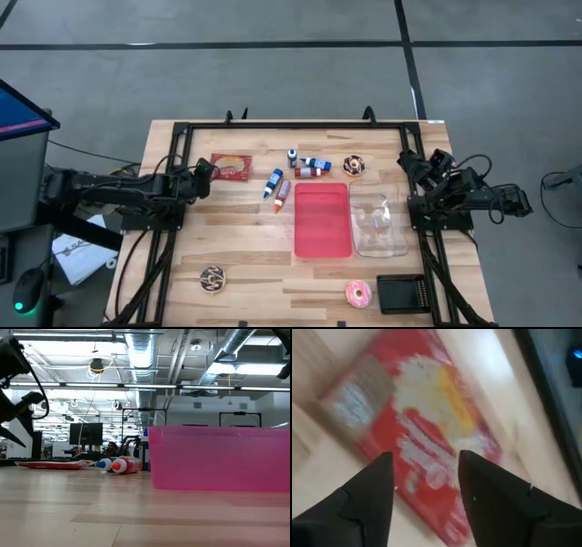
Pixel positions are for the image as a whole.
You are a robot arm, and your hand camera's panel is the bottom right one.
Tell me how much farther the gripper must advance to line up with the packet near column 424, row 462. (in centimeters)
7.8 centimeters
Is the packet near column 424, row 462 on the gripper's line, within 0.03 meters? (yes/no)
no
